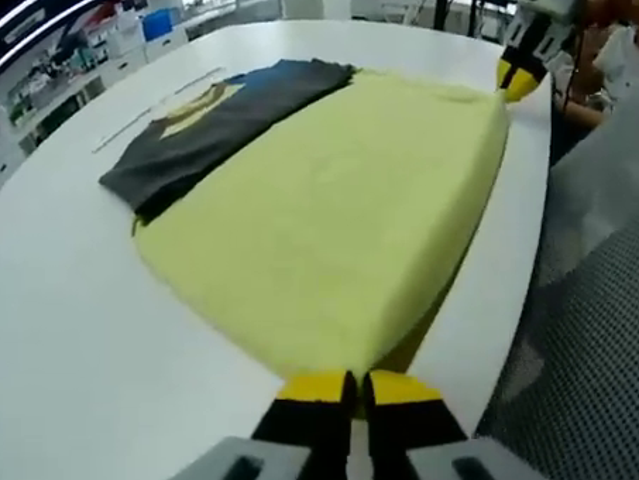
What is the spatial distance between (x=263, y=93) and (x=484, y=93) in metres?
0.28

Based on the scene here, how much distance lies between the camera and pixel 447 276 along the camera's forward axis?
0.16 m

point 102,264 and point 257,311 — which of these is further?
point 102,264

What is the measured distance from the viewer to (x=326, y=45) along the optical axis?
1.658 ft

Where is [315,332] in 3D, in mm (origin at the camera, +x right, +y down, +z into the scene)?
(-3, 45, 142)

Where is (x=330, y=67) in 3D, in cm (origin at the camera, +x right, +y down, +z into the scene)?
(1.0, -25.0, 37.9)

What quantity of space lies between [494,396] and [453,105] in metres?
0.28

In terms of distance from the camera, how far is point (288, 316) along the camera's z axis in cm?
15.1

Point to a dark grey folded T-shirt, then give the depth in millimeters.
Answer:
[223, 124], 312 millimeters

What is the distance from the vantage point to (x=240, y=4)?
2020mm

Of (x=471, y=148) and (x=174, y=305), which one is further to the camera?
(x=471, y=148)

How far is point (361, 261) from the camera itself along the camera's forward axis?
16.4 cm

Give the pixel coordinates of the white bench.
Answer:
(59, 380)

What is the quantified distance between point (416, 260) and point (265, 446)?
124 mm

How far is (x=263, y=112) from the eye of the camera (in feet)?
1.04

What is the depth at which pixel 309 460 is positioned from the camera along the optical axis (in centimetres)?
5.7

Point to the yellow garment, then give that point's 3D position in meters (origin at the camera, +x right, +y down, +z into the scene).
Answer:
(342,225), at (0.014, -0.009, 0.185)

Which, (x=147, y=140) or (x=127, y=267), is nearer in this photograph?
(x=127, y=267)

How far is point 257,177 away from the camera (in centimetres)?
23.3

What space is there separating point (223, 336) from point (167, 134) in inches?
11.63
